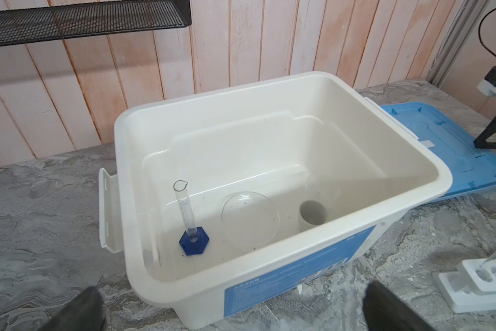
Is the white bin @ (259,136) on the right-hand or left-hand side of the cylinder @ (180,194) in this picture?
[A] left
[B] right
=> [B]
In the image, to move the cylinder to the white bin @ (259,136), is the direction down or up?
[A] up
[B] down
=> [A]
